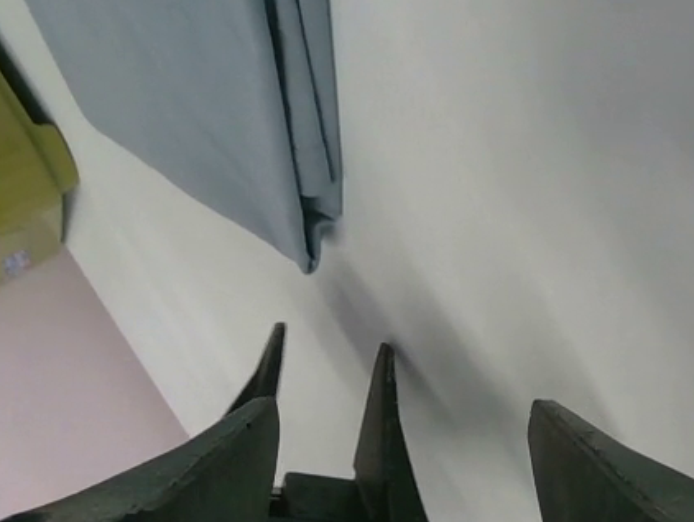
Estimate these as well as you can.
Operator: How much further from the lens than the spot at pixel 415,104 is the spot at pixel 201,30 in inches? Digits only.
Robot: 2.1
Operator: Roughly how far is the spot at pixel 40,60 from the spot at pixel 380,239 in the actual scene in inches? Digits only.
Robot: 16.3
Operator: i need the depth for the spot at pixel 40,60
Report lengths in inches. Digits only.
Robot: 23.0
